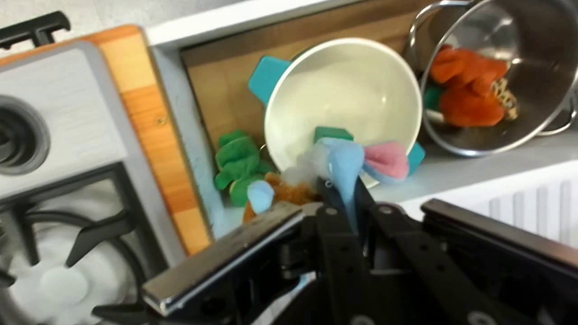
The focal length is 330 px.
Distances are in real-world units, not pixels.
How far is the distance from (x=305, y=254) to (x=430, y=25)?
0.248 m

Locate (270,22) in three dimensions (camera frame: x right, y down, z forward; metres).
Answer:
(-0.014, -0.111, 0.262)

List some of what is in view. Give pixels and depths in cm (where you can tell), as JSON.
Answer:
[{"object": "orange plush", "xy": [469, 90], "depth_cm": 26.5}, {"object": "cream pot", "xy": [334, 85], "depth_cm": 30.0}, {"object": "metal pot", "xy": [481, 151], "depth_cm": 28.5}, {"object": "green block", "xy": [331, 132]}, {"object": "pink ear", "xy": [388, 160]}, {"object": "brown plush", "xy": [291, 192]}]

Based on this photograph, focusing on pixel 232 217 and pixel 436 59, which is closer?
pixel 436 59

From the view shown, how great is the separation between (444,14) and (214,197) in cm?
24.7

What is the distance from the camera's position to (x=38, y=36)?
25.6 centimetres

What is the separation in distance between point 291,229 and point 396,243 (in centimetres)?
3.8

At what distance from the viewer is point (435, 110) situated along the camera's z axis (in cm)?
29.0

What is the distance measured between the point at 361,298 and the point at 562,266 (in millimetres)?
63

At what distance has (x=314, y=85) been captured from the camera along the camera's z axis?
0.297m

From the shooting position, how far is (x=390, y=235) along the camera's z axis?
0.363 ft

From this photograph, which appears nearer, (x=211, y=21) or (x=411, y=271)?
(x=411, y=271)

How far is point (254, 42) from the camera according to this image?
11.29 inches

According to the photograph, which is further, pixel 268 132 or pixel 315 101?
pixel 315 101

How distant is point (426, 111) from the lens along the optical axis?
28.9 centimetres

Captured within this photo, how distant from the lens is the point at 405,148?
0.275 m

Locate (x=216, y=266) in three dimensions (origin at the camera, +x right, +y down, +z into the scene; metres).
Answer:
(-0.021, 0.031, 0.098)

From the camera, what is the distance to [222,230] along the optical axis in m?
0.270
